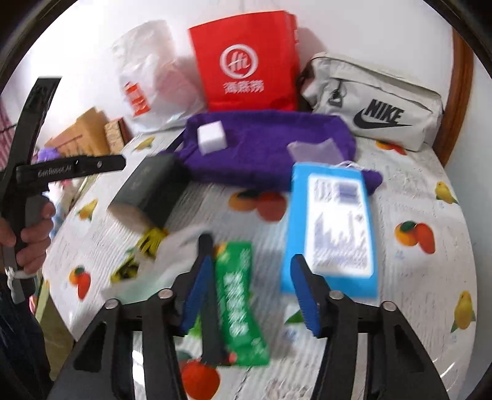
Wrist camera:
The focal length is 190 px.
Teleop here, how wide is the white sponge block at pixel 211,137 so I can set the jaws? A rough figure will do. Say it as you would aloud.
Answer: fifty-five millimetres
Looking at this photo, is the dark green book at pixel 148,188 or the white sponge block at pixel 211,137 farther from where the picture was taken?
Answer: the white sponge block
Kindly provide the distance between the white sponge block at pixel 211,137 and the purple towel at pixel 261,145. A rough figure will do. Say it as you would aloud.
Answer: ninety-eight millimetres
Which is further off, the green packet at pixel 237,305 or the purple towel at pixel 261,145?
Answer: the purple towel
